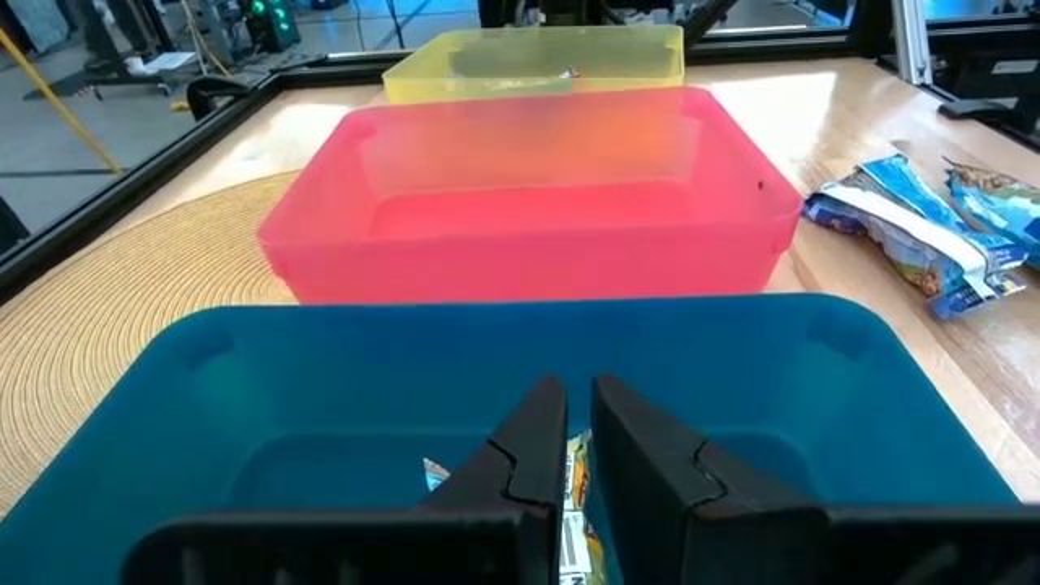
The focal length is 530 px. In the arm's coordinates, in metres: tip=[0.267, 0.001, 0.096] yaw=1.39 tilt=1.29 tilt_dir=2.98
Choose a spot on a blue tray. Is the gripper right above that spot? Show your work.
Blue tray: at (246, 390)
Going straight down, the gripper lands at: (572, 565)
Gap right in the picture ≈ -0.130 m
Gap up in the picture ≈ 0.075 m
Picture right, in the arm's axes = (cos(yaw), sin(yaw)) = (cos(1.39), sin(1.39)) = (0.180, 0.984)
Picture up, in the arm's axes = (-sin(yaw), cos(yaw)) = (-0.984, 0.180)
Move = gap right × picture right + gap up × picture up = -0.130 × (0.180, 0.984) + 0.075 × (-0.984, 0.180) = (-0.097, -0.114) m
New position = tip + move = (0.267, 0.001) + (-0.097, -0.114) = (0.170, -0.113) m
Length of the move = √((-0.097)² + (-0.114)²) = 0.150 m
Lined up (within 0.02 m)? 0.150 ≥ 0.02, so no
